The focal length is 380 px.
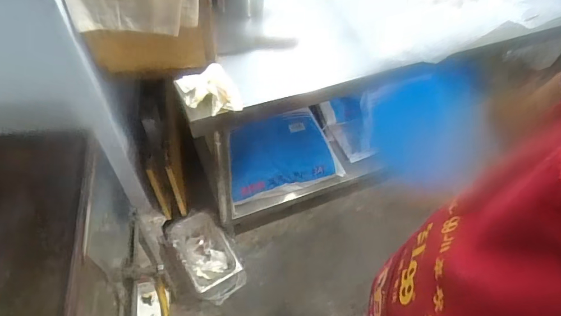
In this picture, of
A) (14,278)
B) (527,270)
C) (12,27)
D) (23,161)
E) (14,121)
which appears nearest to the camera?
(527,270)

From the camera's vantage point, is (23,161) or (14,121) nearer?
(23,161)

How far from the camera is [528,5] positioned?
1.109 meters

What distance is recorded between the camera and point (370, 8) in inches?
40.25

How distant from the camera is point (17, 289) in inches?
18.28

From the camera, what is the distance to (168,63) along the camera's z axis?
816 millimetres

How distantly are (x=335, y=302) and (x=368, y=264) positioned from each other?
208 millimetres

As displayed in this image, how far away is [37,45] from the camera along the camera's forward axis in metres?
0.724

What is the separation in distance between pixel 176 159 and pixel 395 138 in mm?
798

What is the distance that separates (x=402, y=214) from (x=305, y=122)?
58.5 centimetres

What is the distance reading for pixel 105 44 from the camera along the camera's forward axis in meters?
0.729

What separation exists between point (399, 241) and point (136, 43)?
4.123 feet

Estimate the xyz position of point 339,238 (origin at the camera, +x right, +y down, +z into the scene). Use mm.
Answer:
(237, 324, 1556)

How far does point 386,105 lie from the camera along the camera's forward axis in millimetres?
1339

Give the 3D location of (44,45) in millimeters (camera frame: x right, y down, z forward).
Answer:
(-449, -212, 730)

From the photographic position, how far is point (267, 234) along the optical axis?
1506 millimetres

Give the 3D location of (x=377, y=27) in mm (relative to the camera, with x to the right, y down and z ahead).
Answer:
(262, -353, 1040)

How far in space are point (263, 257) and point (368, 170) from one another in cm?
52.5

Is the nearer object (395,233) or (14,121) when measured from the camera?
(14,121)

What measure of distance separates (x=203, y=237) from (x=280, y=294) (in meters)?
0.345

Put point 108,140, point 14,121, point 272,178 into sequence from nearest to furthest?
point 14,121 → point 108,140 → point 272,178

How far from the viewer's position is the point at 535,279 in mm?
262

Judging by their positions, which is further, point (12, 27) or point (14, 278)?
point (12, 27)
